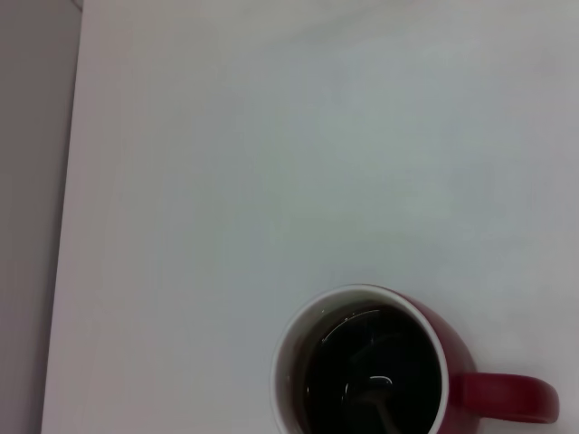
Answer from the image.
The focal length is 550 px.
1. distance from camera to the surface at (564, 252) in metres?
0.299 m
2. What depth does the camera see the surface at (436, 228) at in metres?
0.332 m
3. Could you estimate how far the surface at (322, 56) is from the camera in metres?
0.415 m
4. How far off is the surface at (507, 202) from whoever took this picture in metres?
0.321 m
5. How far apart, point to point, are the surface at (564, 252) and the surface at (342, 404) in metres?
0.145 m
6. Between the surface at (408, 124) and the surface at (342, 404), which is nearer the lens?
the surface at (342, 404)
